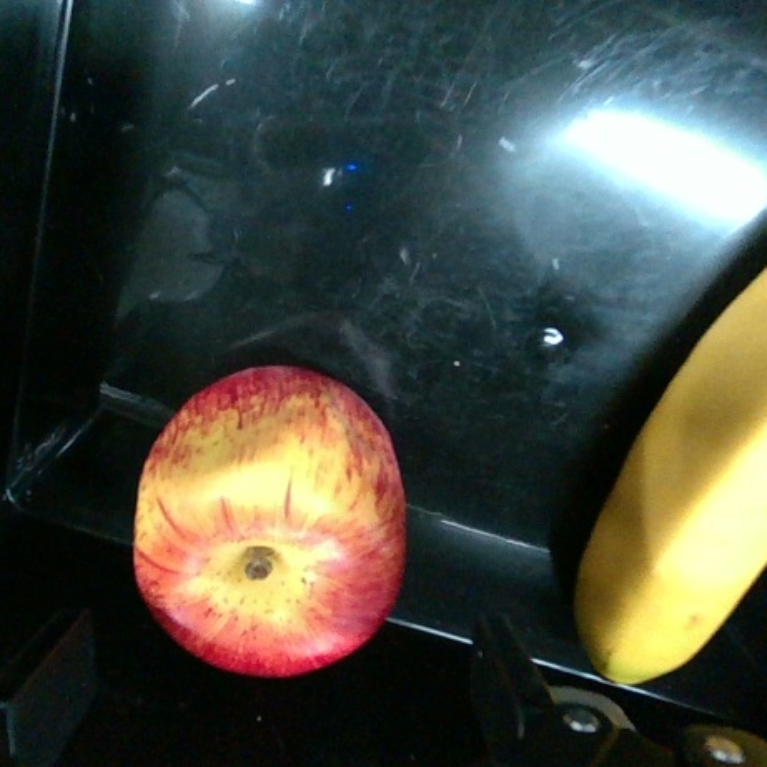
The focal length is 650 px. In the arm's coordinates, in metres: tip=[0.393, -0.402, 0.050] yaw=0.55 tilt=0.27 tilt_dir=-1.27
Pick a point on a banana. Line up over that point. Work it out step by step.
Banana: at (734, 468)
Going straight down, the gripper lands at: (282, 650)
Gap right in the image ≈ 0.111 m
Gap up in the image ≈ 0.046 m
Image right, in the arm's axes = (cos(yaw), sin(yaw)) = (cos(0.55), sin(0.55)) = (0.853, 0.523)
Image up, in the arm's axes = (-sin(yaw), cos(yaw)) = (-0.523, 0.853)
Move = gap right × image right + gap up × image up = 0.111 × (0.853, 0.523) + 0.046 × (-0.523, 0.853) = (0.071, 0.097) m
Target = tip + move = (0.393, -0.402) + (0.071, 0.097) = (0.464, -0.305) m
Distance to move = √(0.071² + 0.097²) = 0.120 m
Lined up before moving (within 0.02 m)? 0.120 ≥ 0.02, so no
